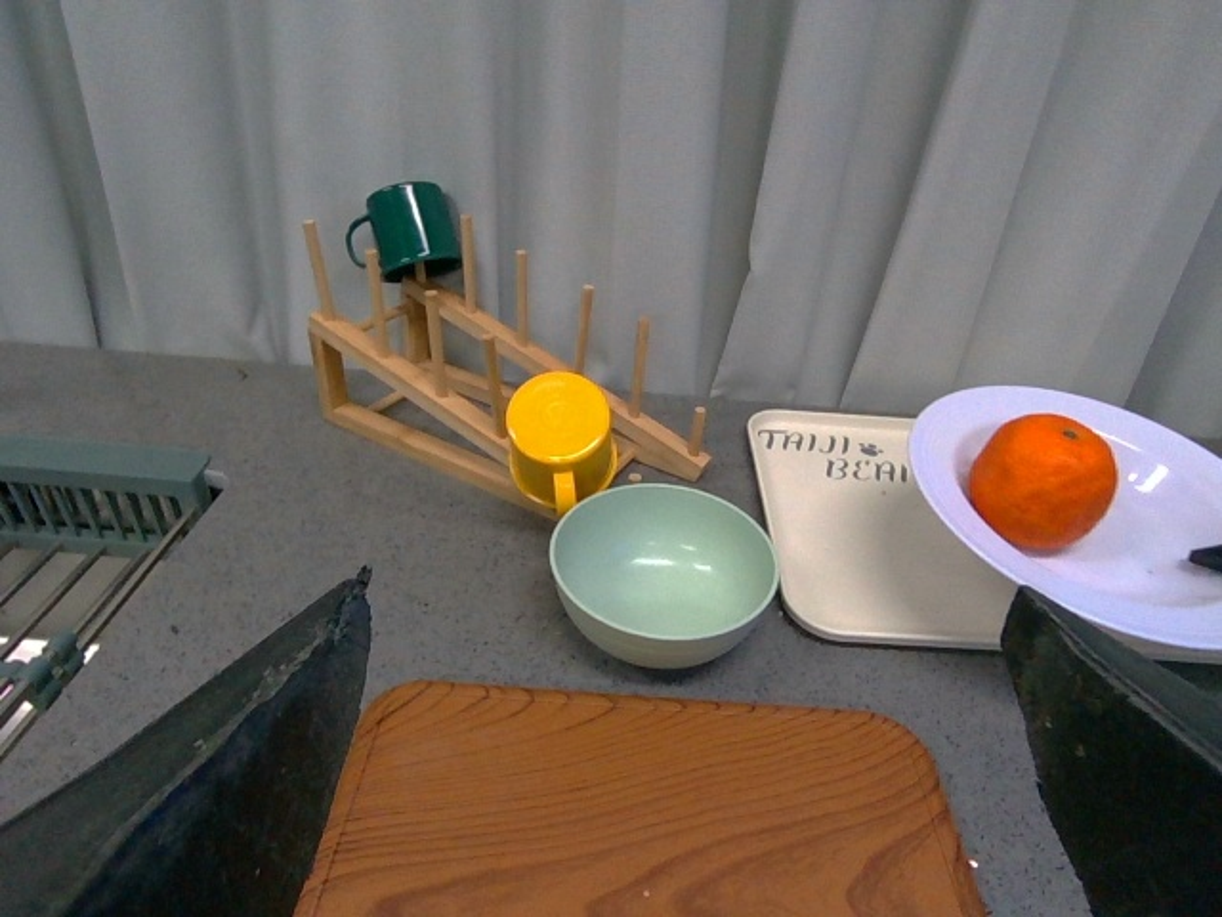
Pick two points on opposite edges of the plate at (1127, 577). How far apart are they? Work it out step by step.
Real size ~ 19.6 cm
Opposite edges: (912, 438), (1190, 550)
Size in the image = sqrt((1190 - 912)**2 + (550 - 438)**2) = 300 px
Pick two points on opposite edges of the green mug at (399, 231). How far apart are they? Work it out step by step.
Real size ~ 7.2 cm
Opposite edges: (391, 186), (408, 273)
Size in the image = sqrt((408 - 391)**2 + (273 - 186)**2) = 89 px
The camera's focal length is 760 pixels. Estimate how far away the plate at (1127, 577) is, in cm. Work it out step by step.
Distance = focal length * real size / size in the image = 760 * 19.6 / 300 = 49.7 cm
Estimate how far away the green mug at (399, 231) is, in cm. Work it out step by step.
Distance = focal length * real size / size in the image = 760 * 7.2 / 89 = 61.5 cm
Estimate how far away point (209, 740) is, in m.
0.069
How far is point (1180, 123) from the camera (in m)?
0.585
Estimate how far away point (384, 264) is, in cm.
65.2
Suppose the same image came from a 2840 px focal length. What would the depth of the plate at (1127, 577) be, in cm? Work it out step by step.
Distance = focal length * real size / size in the image = 2840 * 19.6 / 300 = 185.5 cm
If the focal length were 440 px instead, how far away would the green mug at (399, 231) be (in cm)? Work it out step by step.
Distance = focal length * real size / size in the image = 440 * 7.2 / 89 = 35.6 cm
